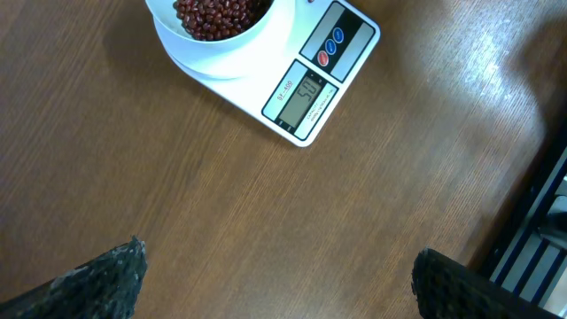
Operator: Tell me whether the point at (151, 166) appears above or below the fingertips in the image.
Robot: above
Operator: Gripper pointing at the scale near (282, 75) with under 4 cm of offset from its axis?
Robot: yep
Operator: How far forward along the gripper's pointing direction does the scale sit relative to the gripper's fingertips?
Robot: ~23.3 cm
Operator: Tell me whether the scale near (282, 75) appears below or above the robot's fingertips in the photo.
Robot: above
